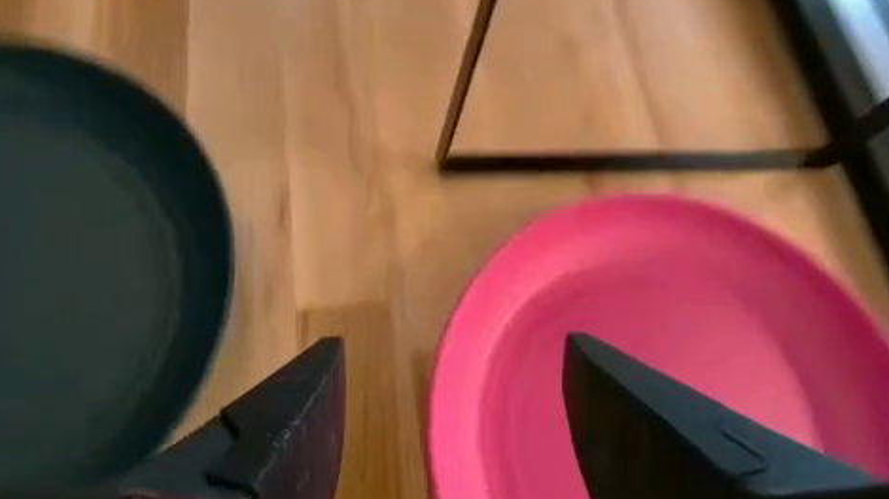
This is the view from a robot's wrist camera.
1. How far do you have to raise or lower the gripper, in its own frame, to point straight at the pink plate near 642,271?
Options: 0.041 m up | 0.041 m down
0.041 m down
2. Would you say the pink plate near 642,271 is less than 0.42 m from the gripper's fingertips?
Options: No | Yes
Yes
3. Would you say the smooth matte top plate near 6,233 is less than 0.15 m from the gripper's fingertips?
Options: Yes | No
No
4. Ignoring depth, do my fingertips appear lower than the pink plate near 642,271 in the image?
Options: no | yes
yes
